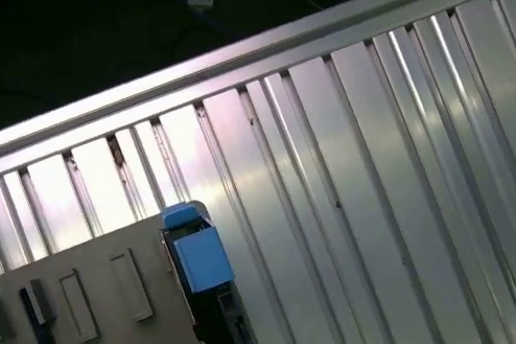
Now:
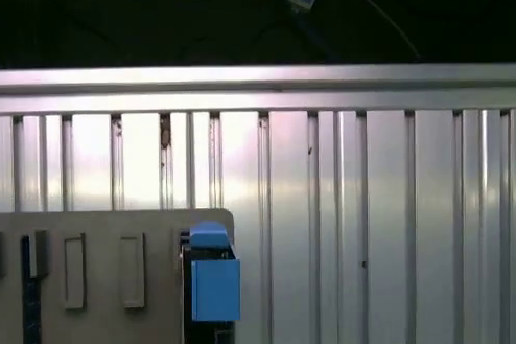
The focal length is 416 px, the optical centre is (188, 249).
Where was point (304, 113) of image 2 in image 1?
[234, 90]
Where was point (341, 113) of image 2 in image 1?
[266, 79]
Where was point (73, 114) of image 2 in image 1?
[27, 165]
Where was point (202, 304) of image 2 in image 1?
[196, 276]
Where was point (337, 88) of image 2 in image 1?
[255, 59]
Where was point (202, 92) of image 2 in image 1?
[136, 105]
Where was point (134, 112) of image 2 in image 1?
[81, 144]
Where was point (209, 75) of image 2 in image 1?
[137, 87]
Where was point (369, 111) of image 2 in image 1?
[290, 68]
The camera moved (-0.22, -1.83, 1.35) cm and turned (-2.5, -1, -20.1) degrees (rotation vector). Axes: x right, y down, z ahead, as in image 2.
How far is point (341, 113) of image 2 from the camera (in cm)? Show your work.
Same point in image 1: (266, 79)
Lens distortion: small
Without the rotation = (266, 79) rotated by (2.5, 1, 20.1) degrees = (333, 97)
Disparity in y = 97 - 113 = -16 px
Pixels from centre = 97 - 249 = -152 px
Depth = (focal length × move down - pixels from centre × move ahead) / disparity = (416 × (-1.83) - (-152) × 1.35) / (-16) = (-761.28 - (-205.2)) / (-16) = -556.08 / (-16) = 34.8 cm
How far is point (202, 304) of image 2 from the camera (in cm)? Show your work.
Same point in image 1: (196, 276)
Lens distortion: small
Without the rotation = (196, 276) rotated by (2.5, 1, 20.1) degrees = (196, 261)
Disparity in y = 261 - 304 = -43 px
Pixels from centre = 261 - 249 = 12 px
Depth = (focal length × move down - pixels from centre × move ahead) / disparity = (416 × (-1.83) - 12 × 1.35) / (-43) = (-761.28 - 16.2) / (-43) = -777.48 / (-43) = 18.1 cm
